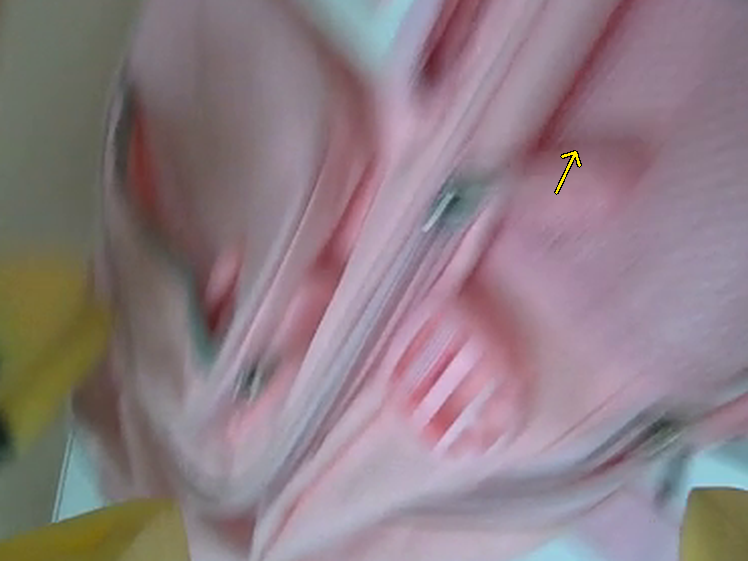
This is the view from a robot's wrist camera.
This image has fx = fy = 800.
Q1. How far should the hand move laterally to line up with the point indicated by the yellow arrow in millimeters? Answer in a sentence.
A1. My estimate is 31 millimeters right.

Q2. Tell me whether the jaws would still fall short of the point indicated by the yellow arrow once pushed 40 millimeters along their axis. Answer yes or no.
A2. Yes.

